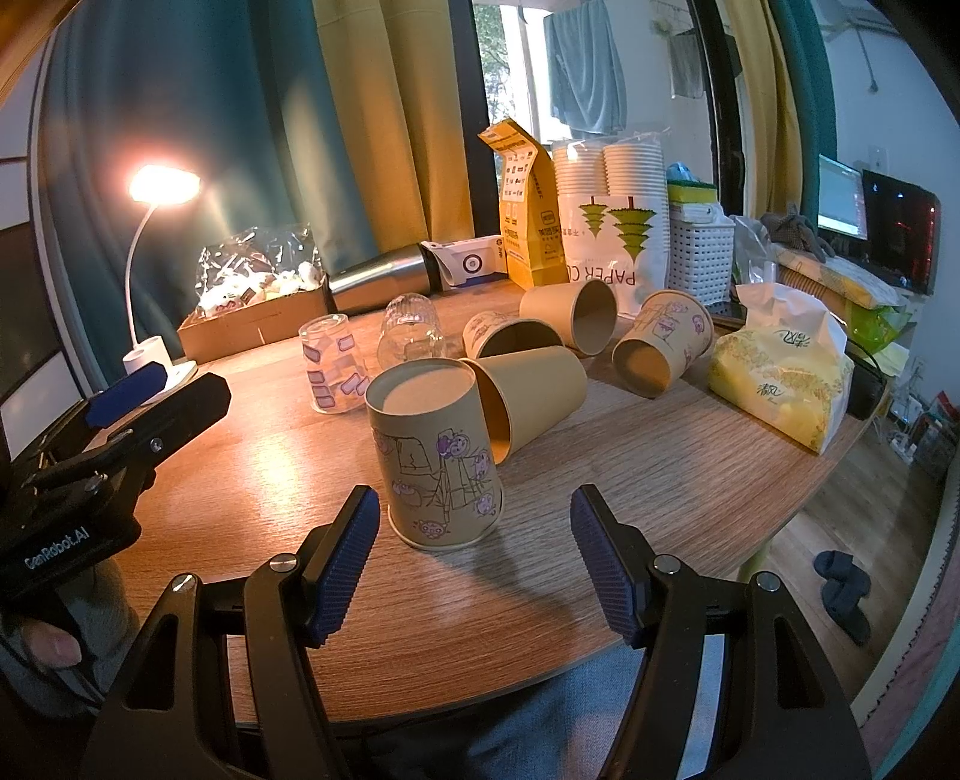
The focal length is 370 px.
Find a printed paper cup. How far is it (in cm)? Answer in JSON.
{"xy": [437, 459], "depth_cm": 16.2}
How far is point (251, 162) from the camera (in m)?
0.446
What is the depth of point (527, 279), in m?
0.517
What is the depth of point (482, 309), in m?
0.499
